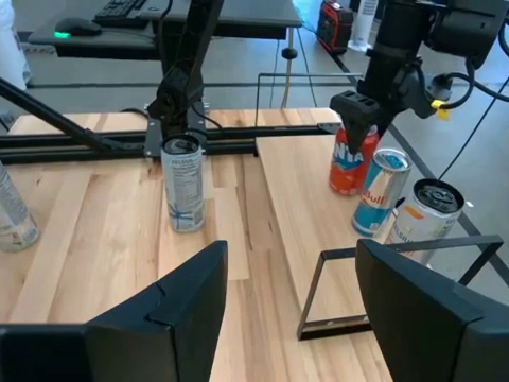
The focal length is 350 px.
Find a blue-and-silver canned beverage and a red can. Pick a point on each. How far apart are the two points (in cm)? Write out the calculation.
Blue-and-silver canned beverage: at (179, 153), depth ≈ 47.3 cm
Red can: at (349, 168), depth ≈ 54.6 cm
Offset across the image ≈ 25.2 cm
Depth offset = 54.6 − 47.3 = 7.3 cm
Distance = √(offset across the image² + depth offset²) = √(25.2² + 7.3²) = 26.2 cm
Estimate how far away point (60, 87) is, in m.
2.569
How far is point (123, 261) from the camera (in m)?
0.521
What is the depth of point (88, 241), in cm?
54.2
